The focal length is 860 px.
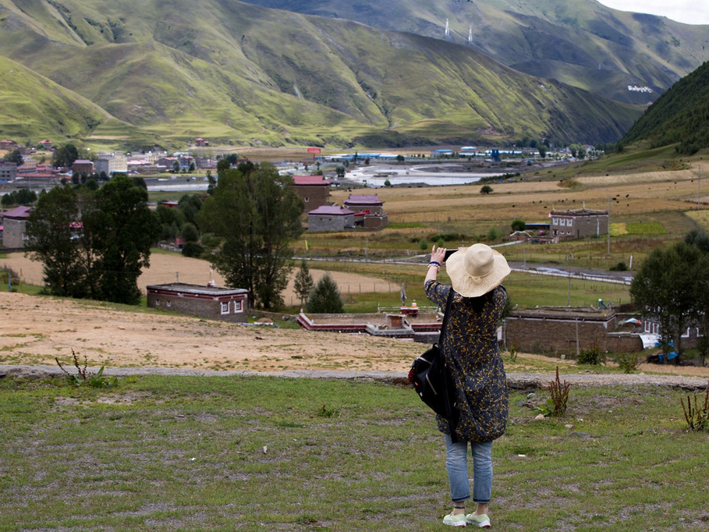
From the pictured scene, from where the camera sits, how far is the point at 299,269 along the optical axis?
72.9 metres

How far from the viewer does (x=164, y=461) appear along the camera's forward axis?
34.0 feet

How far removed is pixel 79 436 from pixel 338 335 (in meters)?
19.8

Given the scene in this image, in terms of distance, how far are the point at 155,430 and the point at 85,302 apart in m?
26.7

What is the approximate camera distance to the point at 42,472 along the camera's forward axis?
986 cm

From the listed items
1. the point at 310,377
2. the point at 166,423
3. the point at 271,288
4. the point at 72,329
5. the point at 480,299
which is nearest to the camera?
the point at 480,299

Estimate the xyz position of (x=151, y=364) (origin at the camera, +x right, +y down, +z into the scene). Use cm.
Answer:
(-459, 223, 1960)

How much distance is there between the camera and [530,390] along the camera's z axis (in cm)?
1607

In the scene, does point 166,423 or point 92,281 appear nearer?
point 166,423

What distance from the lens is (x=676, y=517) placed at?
8.13 metres

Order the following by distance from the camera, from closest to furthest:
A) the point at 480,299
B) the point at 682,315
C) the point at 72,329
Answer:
the point at 480,299 → the point at 72,329 → the point at 682,315

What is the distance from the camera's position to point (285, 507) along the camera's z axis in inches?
337

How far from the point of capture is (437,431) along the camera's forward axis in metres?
12.3

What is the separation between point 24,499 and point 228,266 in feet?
148

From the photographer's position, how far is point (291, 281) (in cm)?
6685

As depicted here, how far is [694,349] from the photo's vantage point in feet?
148

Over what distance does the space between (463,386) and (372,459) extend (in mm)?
2926

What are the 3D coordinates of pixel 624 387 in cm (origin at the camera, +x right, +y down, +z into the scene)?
(502, 226, 1596)

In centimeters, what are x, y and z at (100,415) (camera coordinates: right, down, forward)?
(-374, 220, 1275)

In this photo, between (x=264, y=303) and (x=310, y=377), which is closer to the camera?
(x=310, y=377)

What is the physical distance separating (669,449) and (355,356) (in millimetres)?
14174

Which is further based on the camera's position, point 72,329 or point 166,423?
point 72,329

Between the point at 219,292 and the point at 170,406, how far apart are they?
105 ft
